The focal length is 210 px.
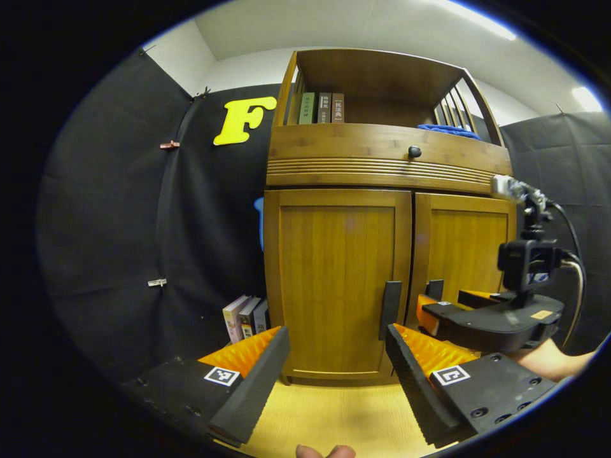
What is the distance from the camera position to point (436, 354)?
7.7cm

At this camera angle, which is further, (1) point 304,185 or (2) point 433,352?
(1) point 304,185

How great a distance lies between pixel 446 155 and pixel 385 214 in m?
0.203

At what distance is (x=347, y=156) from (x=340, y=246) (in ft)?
0.648

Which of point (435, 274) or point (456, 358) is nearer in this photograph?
point (456, 358)

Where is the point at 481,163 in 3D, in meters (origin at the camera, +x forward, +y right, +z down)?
(0.299, 0.376, -0.169)

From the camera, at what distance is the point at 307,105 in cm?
59.1

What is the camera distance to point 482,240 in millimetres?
310

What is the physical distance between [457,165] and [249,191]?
2.516 ft

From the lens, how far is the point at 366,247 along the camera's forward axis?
14.31 inches

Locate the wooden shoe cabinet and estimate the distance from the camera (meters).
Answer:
(375, 165), 0.354 meters

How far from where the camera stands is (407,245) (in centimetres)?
34.7

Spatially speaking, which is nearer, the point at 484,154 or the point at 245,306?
the point at 484,154

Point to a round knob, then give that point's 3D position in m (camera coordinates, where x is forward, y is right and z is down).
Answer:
[414, 152], at (0.319, 0.199, -0.168)

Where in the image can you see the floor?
[337, 420]

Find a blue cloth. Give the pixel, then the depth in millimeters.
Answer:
(447,129), 390 millimeters

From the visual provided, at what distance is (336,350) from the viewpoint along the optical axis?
386 millimetres

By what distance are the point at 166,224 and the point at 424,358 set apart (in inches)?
41.42

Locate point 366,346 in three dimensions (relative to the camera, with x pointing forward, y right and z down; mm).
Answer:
(372, 127, 304)

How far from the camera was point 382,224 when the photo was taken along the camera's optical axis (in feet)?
1.171

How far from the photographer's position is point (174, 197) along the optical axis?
83.7cm
